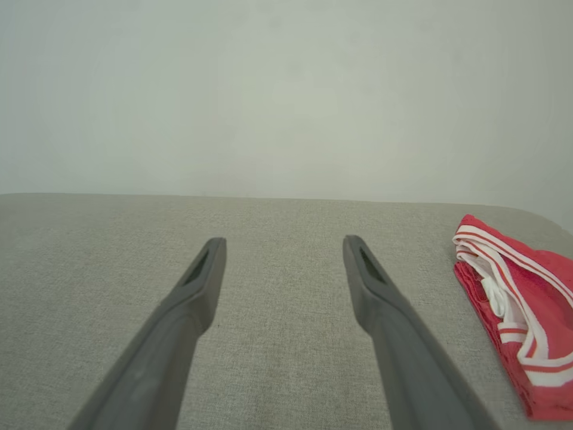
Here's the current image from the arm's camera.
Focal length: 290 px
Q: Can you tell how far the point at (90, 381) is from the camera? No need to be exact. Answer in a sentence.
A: The camera is 20 cm from the point at (90, 381).
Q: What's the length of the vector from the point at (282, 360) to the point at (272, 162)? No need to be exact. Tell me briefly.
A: Looks like 47 cm.
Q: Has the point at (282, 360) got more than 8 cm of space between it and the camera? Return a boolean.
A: True
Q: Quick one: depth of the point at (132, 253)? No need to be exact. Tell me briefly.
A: About 33 cm.
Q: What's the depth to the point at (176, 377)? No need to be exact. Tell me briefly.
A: Somewhere near 7 cm.
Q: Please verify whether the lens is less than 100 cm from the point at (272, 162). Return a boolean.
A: True
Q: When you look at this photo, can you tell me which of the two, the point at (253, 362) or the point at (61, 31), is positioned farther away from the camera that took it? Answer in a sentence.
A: It's the point at (61, 31).
